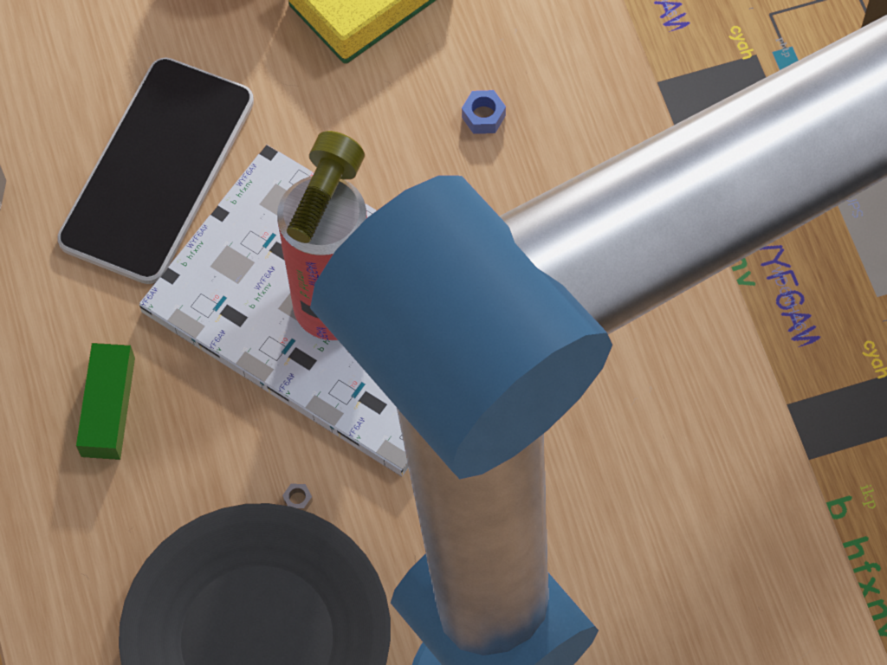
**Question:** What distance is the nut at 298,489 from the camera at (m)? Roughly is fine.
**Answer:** 1.4

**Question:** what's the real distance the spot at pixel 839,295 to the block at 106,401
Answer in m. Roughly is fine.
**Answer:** 0.9

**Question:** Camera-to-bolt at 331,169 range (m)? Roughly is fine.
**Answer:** 1.3

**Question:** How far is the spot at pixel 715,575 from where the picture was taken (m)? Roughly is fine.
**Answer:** 1.4

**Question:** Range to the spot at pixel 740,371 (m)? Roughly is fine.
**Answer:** 1.4

